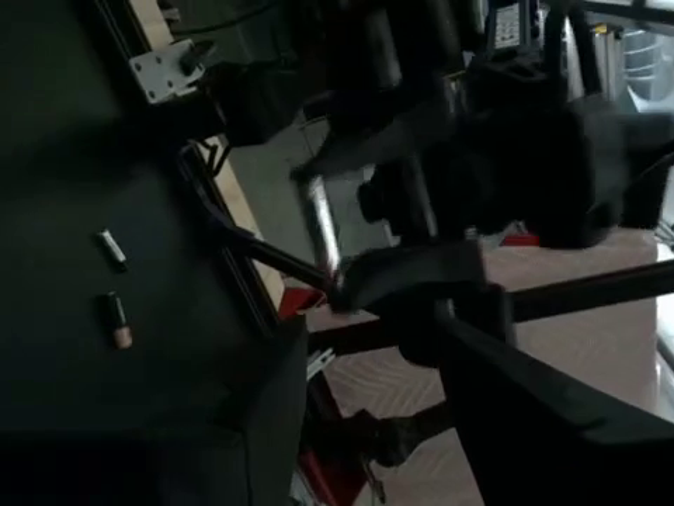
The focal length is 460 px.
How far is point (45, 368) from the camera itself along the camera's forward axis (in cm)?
32.6

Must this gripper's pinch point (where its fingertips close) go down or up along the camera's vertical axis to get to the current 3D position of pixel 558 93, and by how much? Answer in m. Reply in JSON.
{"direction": "up", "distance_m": 0.095}

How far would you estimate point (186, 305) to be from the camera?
1.712ft

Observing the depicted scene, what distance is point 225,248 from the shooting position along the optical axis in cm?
61.1

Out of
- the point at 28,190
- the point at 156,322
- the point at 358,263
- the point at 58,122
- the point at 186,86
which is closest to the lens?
the point at 358,263

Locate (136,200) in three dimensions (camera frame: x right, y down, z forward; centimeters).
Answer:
(-21.2, -5.6, 47.6)

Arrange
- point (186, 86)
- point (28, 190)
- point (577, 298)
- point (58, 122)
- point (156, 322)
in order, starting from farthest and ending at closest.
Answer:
point (186, 86) > point (577, 298) > point (156, 322) > point (58, 122) > point (28, 190)

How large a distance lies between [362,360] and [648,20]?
8.033ft

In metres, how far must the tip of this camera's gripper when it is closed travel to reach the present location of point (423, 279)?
0.094

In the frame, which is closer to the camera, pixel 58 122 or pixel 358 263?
pixel 358 263

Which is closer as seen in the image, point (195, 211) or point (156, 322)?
point (156, 322)

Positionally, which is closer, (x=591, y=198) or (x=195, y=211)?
(x=591, y=198)

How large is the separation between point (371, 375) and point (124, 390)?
4.552ft

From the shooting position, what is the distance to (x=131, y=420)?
397 mm

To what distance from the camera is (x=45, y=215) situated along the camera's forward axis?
35.7 centimetres

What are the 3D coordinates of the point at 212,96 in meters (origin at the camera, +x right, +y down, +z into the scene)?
(-0.143, -0.180, 0.521)

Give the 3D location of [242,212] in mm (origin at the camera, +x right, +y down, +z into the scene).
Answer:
(-154, -65, 735)

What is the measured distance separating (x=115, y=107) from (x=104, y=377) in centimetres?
28.1

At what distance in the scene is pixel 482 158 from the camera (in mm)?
213

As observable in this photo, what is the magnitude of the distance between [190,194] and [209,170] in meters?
0.047

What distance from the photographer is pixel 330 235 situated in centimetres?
16.5

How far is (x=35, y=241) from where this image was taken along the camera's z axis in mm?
343

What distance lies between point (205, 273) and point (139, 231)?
127 mm

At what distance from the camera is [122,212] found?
17.77 inches

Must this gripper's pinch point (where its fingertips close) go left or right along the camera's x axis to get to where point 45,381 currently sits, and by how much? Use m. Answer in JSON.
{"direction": "left", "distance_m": 0.220}

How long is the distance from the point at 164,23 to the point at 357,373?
1369 mm

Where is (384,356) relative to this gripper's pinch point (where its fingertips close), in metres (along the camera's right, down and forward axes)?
(0.163, 0.359, 1.562)
